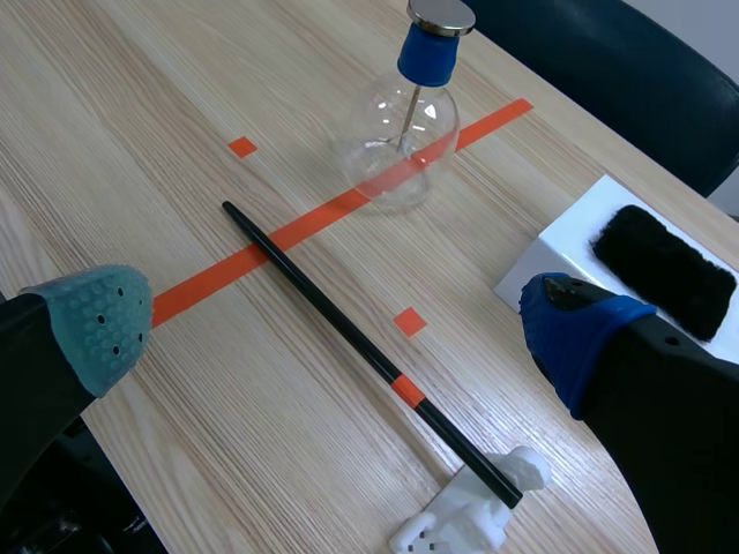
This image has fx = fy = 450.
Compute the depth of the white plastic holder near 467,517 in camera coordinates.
Roughly 0.233 m.
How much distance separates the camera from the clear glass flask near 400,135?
Roughly 0.339 m.
